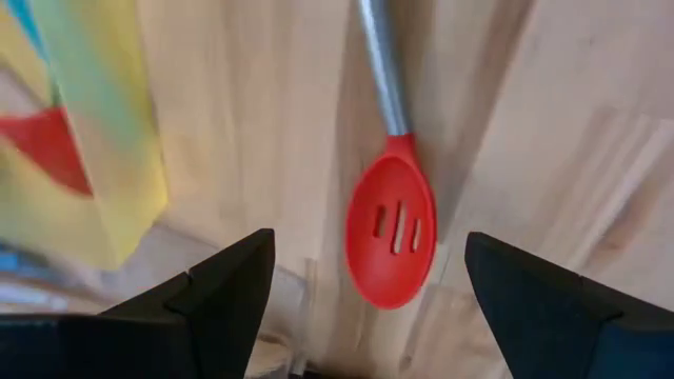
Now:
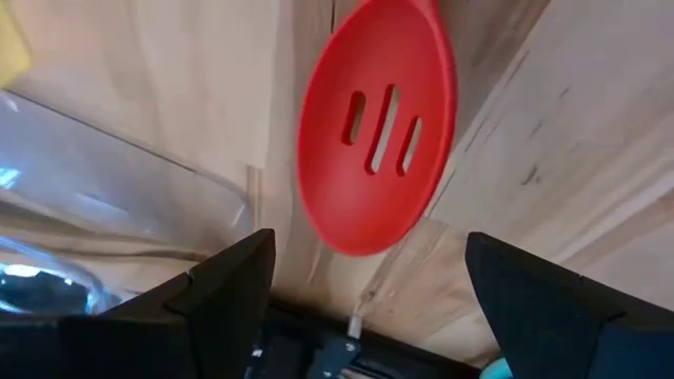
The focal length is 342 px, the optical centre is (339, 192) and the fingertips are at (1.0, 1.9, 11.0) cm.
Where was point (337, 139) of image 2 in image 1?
[370, 234]
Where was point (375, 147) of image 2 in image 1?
[395, 238]
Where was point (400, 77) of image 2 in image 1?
[404, 195]
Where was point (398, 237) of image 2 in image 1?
[415, 290]
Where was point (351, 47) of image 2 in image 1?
[374, 182]
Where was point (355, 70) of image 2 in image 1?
[378, 193]
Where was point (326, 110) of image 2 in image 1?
[362, 218]
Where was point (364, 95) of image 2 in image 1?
[385, 207]
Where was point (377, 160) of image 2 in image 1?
[397, 246]
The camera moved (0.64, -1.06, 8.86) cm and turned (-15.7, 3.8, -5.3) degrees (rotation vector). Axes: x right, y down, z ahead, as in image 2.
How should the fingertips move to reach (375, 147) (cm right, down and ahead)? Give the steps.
In image 1: (395, 238)
Lens distortion: small
With the camera's turn undone = (395, 238) rotated by (15.7, -3.8, 5.3) degrees = (372, 148)
Parallax in x = 372 - 375 = -3 px, too small to triangulate
Depth ≈ 13.9 cm
Right of the camera = (x - centre x) · depth / focal length = (375 - 339) · 13.9 / 342 = 1.5 cm
Down from the camera = (y - centre y) · depth / focal length = (147 - 192) · 13.9 / 342 = -1.8 cm
From the fingertips = (right, down, depth) - fingertips = (1.5, -1.8, 13.9) - (1.0, 1.9, 11.0) = (0.5, -3.7, 2.9) cm
Between the fingers? no
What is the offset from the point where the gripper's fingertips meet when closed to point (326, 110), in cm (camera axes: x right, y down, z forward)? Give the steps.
In image 1: (362, 218)
Lens distortion: small
With the camera's turn undone = (362, 218) rotated by (15.7, -3.8, 5.3) degrees = (341, 124)
Parallax in x = 341 - 326 = 15 px
Pixels from centre = 341 - 339 = 2 px
Depth = (focal length · move right - pixels from centre · move ahead) / parallax = (342 · 0.64 - 2 · 8.86) / 15 = (218.88 - 17.72) / 15 = 201.16 / 15 = 13.4 cm
Right of the camera = (x - centre x) · depth / focal length = (326 - 339) · 13.4 / 342 = -0.5 cm
Down from the camera = (y - centre y) · depth / focal length = (110 - 192) · 13.4 / 342 = -3.2 cm
From the fingertips = (right, down, depth) - fingertips = (-0.5, -3.2, 13.4) - (1.0, 1.9, 11.0) = (-1.5, -5.1, 2.4) cm
Between the fingers? no
